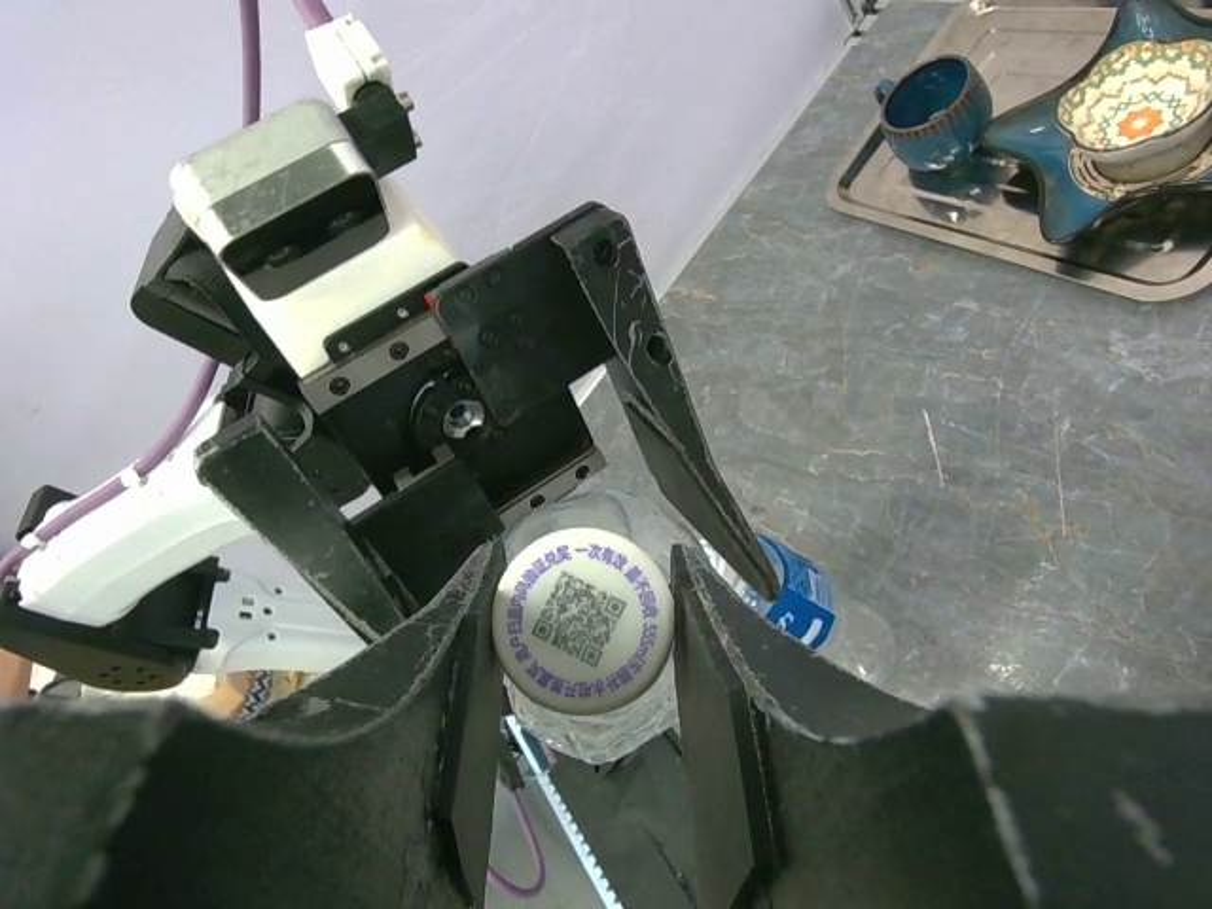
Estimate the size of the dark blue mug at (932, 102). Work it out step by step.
True size ≈ 9.3 cm
Edge pixels: (918, 66), (957, 163)
Size in pixels = √((957 − 918)² + (163 − 66)²) = 105 px
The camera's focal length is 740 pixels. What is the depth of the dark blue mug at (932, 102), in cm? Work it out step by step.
Distance from the camera = focal length × true size ÷ size in pixels = 740 × 9.3 ÷ 105 = 65.5 cm
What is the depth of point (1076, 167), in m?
0.55
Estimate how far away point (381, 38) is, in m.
0.65
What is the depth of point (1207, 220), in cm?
50.8
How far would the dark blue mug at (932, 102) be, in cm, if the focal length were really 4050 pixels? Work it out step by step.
Distance from the camera = focal length × true size ÷ size in pixels = 4050 × 9.3 ÷ 105 = 358.7 cm
